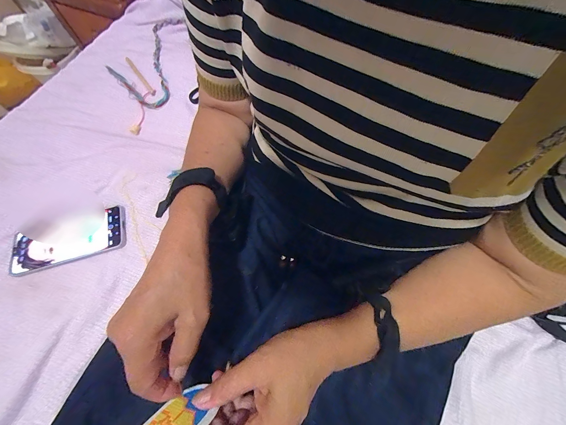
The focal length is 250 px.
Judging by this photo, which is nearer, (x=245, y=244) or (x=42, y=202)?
(x=245, y=244)

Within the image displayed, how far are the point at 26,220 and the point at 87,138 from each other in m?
0.190

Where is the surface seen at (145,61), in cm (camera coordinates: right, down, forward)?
(-32.1, -35.2, 57.3)

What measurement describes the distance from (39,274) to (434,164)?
525 millimetres

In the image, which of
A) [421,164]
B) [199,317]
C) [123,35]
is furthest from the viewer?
[123,35]

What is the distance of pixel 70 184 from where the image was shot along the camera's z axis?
0.433 metres

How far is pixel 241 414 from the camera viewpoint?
209 millimetres

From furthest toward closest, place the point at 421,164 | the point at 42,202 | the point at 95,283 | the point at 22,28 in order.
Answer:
the point at 22,28 > the point at 42,202 > the point at 95,283 > the point at 421,164

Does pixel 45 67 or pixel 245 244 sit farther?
pixel 45 67

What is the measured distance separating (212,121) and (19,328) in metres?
0.382

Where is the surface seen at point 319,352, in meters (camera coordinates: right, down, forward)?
(0.031, 0.118, 0.207)

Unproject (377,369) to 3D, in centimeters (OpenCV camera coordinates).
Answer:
(9.6, 15.9, 24.9)

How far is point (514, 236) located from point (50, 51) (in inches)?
62.76

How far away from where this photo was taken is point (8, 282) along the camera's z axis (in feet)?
1.181

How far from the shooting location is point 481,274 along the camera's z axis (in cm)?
22.8

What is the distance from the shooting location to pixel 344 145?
0.184 metres

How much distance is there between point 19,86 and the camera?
3.951ft

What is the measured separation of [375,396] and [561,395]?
260 mm

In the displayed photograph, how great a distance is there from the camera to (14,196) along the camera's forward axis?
414mm

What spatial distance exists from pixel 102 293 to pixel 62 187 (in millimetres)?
217

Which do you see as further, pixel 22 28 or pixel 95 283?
pixel 22 28

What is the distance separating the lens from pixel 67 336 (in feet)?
1.077

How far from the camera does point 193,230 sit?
0.682 ft
